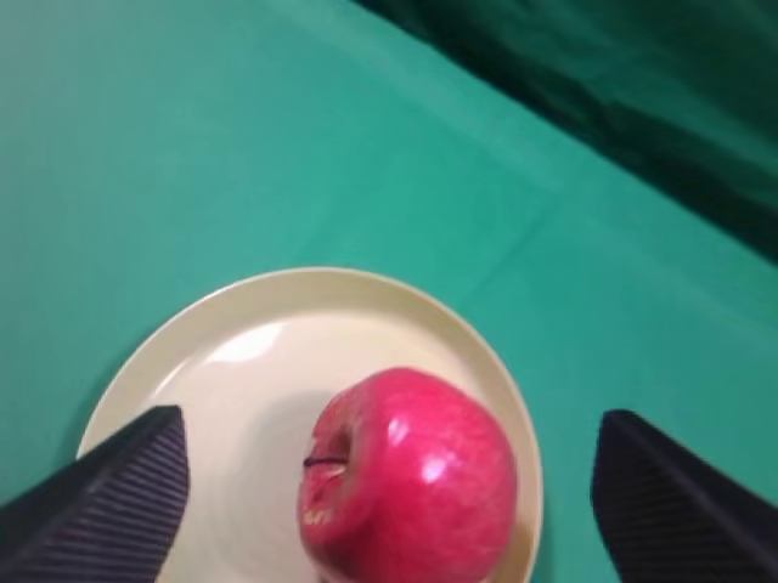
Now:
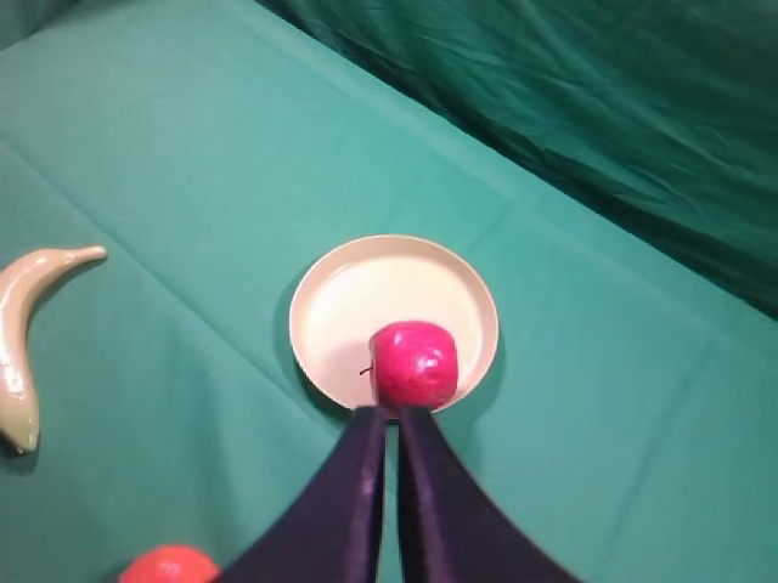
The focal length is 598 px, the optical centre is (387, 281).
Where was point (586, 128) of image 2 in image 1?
[701, 59]
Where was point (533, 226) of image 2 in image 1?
[596, 244]
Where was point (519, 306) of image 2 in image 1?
[580, 412]
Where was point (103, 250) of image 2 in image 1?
out of view
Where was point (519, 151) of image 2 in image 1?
[561, 108]
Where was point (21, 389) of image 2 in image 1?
out of view
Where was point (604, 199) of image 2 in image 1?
[715, 195]
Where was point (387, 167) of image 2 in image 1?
[329, 129]
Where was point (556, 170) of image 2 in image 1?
[627, 142]
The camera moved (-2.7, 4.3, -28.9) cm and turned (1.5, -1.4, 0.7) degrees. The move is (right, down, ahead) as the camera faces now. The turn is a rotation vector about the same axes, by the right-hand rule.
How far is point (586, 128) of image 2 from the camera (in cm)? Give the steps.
Match in image 1: (701, 59)
Lens distortion: small
Corrected for the turn = (701, 59) rotated by (-1.5, 1.4, -0.7) degrees = (714, 70)
Disparity in x = 714 - 586 = 128 px
Pixels from centre = 714 - 387 = 327 px
Depth = (focal length * move right - pixels from centre * move ahead) / disparity = (598 * (-2.7) - 327 * (-28.9)) / 128 = (-1614.6 - (-9450.3)) / 128 = 7835.7 / 128 = 61.2 cm
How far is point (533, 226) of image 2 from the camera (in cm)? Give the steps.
Match in image 1: (596, 244)
Lens distortion: small
Corrected for the turn = (596, 244) rotated by (-1.5, 1.4, -0.7) degrees = (612, 257)
Disparity in x = 612 - 533 = 79 px
Pixels from centre = 612 - 387 = 225 px
Depth = (focal length * move right - pixels from centre * move ahead) / disparity = (598 * (-2.7) - 225 * (-28.9)) / 79 = (-1614.6 - (-6502.5)) / 79 = 4887.9 / 79 = 61.9 cm
